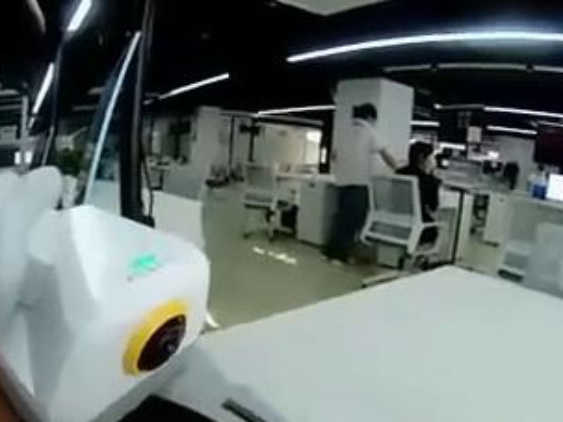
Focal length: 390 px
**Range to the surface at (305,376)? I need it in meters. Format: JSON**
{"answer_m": 0.42}

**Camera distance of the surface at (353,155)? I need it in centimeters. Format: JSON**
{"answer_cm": 373}

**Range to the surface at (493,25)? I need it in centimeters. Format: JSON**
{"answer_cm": 328}

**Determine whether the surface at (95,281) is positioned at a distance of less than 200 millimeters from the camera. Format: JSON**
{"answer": true}

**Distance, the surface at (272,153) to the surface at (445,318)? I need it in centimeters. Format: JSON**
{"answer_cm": 491}

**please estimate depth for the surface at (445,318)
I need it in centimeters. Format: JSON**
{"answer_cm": 60}

